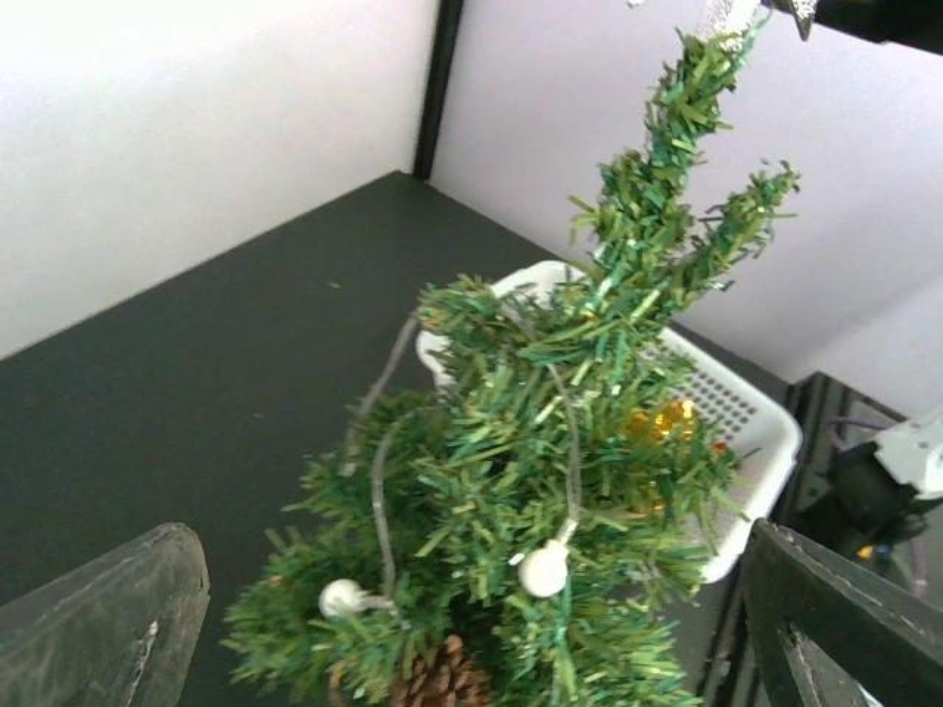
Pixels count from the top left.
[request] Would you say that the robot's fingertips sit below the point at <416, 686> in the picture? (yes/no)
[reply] No
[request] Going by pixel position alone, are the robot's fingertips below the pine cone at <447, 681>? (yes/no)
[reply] No
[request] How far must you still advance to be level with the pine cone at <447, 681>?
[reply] ~7.8 centimeters
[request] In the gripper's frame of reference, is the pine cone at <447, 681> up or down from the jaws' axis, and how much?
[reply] 14.3 centimeters down
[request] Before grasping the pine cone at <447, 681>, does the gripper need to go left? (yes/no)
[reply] Yes
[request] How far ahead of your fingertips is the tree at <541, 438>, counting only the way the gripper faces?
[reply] ~9.0 centimeters
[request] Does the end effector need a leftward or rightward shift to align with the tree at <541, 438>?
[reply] Right
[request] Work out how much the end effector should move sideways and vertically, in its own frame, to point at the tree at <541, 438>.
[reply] 2.0 centimeters right; 3.6 centimeters down
